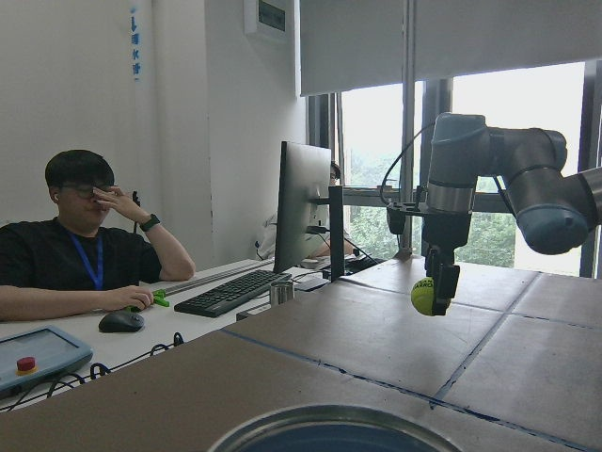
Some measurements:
Determine whether the operator located at <85, 234> is located at a distance greater than 70 cm from the camera. Answer yes or no.
Answer:
yes
The operator located at <85, 234> to pixel <121, 205>, how far? Answer in centimetres. Round it. Leave out the unit.
Answer:
15
does pixel <237, 340> sit further than 100 cm away from the lens
Answer yes or no.
Answer:
no
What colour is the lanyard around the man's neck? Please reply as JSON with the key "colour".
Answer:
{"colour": "blue"}
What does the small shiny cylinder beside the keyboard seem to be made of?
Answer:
Metal, by the look of it
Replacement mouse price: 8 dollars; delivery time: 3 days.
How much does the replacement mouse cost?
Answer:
8 dollars
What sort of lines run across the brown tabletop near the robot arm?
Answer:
Straight dark bluish lines cross the surface, dividing it into large panels.
Find the distance between pixel <510, 413> and the camera. Answer in centimetres. Round it. Leave out the unit.
Answer:
51
